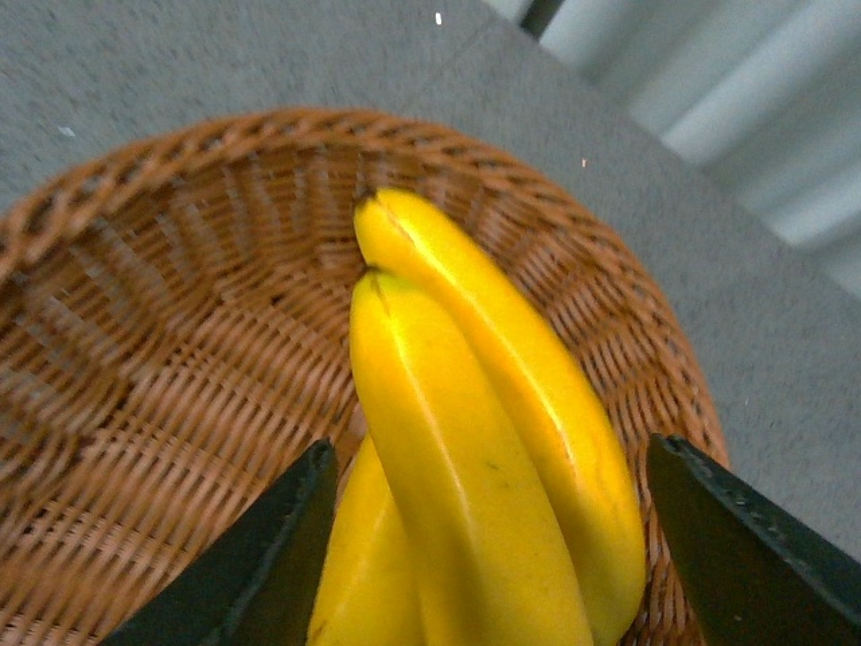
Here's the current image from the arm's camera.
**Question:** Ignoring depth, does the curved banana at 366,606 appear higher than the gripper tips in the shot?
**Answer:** no

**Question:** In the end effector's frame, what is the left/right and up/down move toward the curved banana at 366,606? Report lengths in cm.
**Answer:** left by 2.6 / down by 7.3

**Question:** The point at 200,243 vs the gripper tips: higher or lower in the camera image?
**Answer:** higher

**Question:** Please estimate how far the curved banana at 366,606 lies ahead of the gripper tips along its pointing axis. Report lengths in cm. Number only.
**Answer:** 1.5

